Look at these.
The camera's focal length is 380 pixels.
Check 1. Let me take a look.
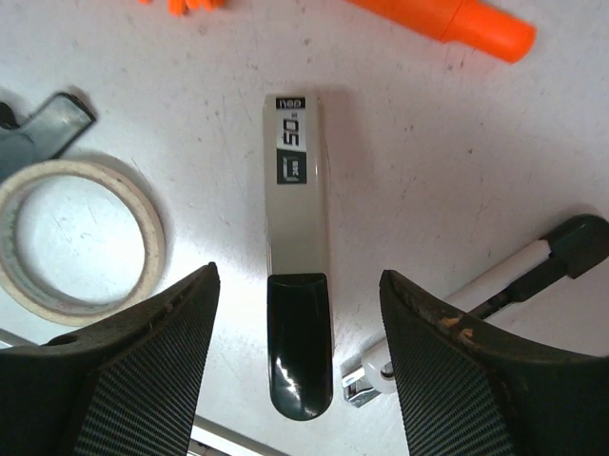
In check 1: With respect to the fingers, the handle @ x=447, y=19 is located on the right.
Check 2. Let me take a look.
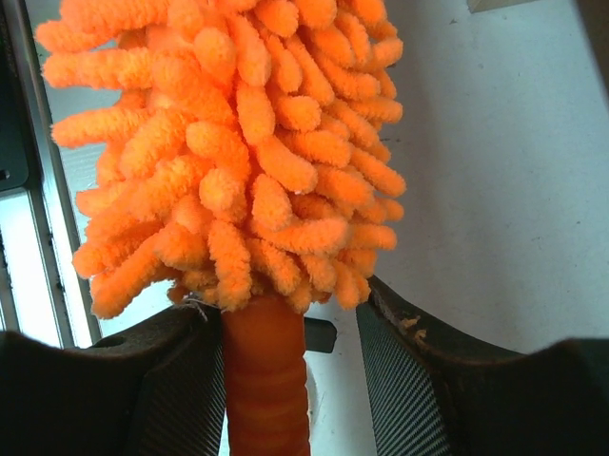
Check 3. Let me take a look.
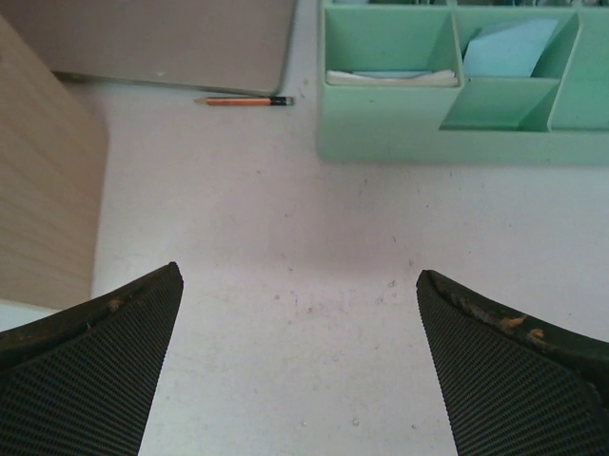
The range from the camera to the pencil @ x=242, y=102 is 32.0 cm.
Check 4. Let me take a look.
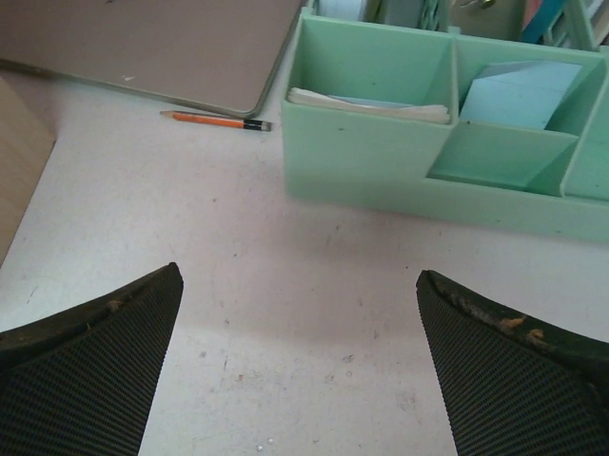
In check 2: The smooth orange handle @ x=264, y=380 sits 5.0 cm from the gripper's fingertips.
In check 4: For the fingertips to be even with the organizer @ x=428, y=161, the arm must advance 7.5 cm.
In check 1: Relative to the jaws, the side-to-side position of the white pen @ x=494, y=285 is 10.4 cm to the right.
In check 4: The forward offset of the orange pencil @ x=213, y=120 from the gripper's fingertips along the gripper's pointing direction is 16.1 cm.
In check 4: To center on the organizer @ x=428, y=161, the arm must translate right.
